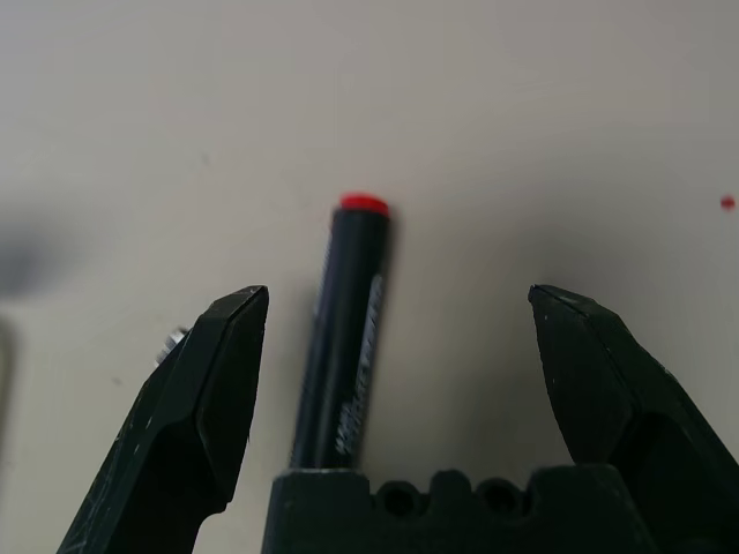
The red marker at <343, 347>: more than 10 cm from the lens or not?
Yes
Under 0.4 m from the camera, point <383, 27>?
Yes
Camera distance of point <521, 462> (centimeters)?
Estimated at 12.6 cm.
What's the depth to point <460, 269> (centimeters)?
The camera is 13.8 cm from point <460, 269>.
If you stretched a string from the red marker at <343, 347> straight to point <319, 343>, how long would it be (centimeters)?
I get 0.7 cm.
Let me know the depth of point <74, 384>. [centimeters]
Looks like 14.3 cm.
